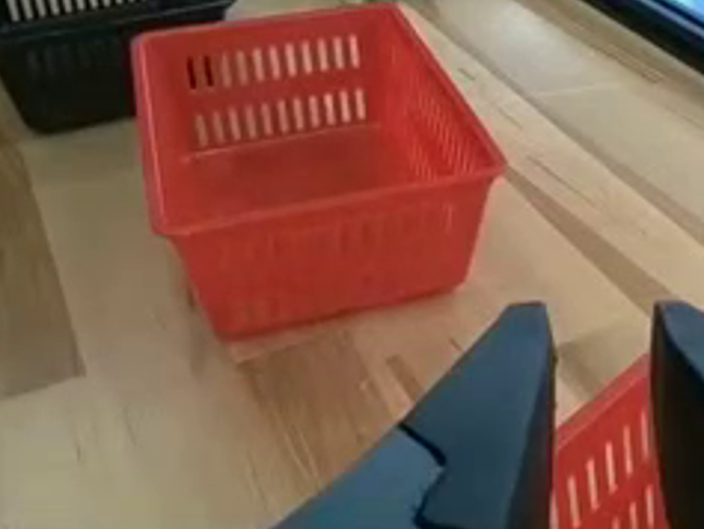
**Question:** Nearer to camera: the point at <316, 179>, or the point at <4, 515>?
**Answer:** the point at <4, 515>

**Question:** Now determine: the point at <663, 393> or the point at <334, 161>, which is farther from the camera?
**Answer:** the point at <334, 161>

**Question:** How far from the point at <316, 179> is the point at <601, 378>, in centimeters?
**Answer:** 15.9 cm

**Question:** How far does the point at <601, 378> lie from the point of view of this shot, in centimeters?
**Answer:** 31.0 cm

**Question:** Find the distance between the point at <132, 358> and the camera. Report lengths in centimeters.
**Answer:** 33.6 cm

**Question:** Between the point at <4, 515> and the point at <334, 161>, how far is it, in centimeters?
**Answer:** 19.5 cm

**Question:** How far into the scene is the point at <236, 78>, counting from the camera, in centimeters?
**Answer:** 42.4 cm

